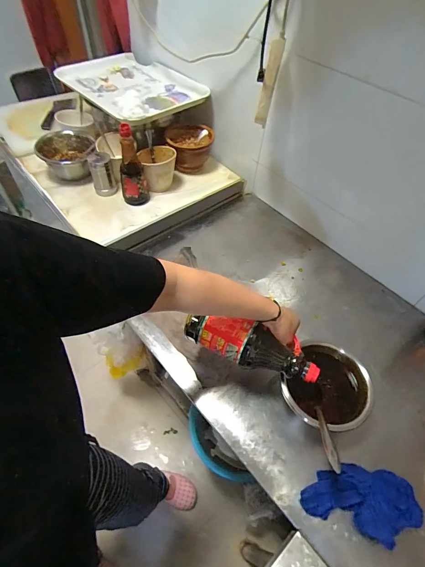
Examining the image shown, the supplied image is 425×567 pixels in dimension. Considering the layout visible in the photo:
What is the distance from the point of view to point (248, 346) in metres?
0.57

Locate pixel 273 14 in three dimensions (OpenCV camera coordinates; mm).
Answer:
(141, -618, 721)

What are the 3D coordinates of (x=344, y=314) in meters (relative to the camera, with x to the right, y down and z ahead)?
(0.334, 0.079, 0.793)

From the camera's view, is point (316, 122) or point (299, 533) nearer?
point (299, 533)

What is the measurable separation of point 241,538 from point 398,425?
0.79m

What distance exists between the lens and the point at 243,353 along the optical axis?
56.7 cm

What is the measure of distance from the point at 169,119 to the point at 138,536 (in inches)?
54.99

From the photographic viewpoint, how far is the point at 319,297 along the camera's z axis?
820mm

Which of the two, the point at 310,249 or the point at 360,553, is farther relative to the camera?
the point at 310,249

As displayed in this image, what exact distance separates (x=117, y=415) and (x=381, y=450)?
103.6 cm

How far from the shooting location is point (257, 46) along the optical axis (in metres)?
0.78

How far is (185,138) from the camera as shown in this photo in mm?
960

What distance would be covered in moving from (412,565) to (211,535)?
0.80 meters

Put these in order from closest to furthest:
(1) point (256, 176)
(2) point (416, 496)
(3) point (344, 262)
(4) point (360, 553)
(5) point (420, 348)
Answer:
(4) point (360, 553), (2) point (416, 496), (5) point (420, 348), (3) point (344, 262), (1) point (256, 176)

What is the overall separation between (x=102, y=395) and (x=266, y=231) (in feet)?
3.11

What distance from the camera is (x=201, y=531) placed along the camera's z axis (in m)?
1.11

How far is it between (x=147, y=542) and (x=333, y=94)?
1.47m

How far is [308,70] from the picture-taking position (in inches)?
28.69

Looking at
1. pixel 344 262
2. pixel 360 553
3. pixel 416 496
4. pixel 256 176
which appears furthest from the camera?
pixel 256 176

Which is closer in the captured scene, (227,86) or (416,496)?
(416,496)

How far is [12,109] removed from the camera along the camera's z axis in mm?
1027

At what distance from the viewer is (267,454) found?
0.59 meters

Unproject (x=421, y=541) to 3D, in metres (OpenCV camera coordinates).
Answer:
(0.348, 0.429, 0.522)
